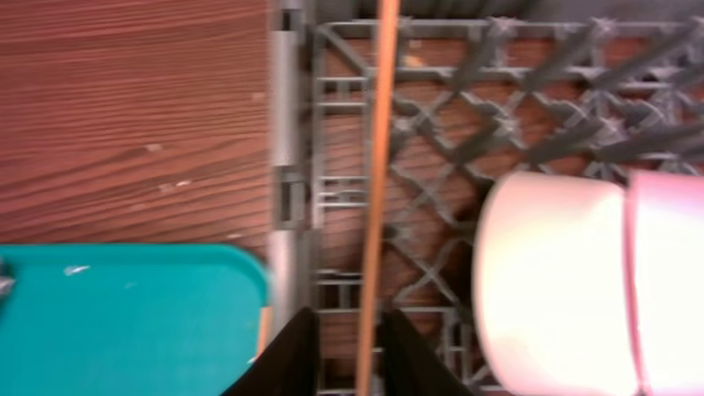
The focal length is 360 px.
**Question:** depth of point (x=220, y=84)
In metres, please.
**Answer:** It's about 0.276 metres away.

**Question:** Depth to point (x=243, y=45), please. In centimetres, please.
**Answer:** Depth: 27.9 centimetres.

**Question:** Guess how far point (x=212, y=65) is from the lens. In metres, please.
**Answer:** Close to 0.277 metres.

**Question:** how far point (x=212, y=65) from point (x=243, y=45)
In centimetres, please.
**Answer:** Around 2.9 centimetres.

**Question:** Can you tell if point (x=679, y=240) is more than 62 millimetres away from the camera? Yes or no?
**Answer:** Yes.

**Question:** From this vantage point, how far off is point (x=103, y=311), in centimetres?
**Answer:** I'd estimate 25.4 centimetres.

